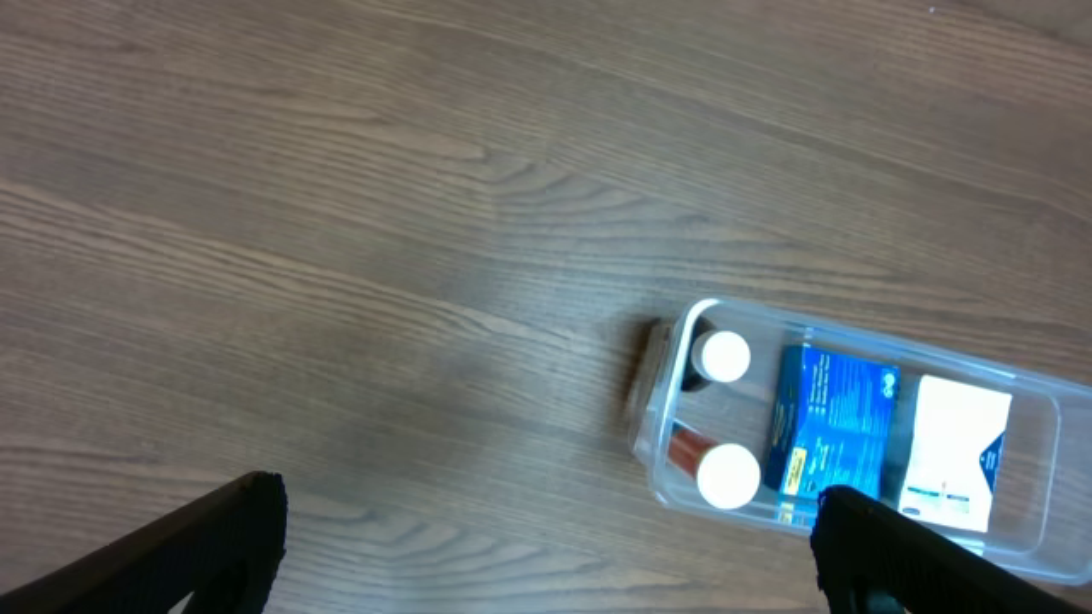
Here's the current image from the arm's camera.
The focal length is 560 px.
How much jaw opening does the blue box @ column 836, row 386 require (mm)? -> 83 millimeters.
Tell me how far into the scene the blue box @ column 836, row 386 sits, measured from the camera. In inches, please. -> 16.3 inches.
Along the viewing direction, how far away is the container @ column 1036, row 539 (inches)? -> 18.5 inches.
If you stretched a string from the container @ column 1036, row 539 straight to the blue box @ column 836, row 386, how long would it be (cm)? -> 25.0 centimeters.
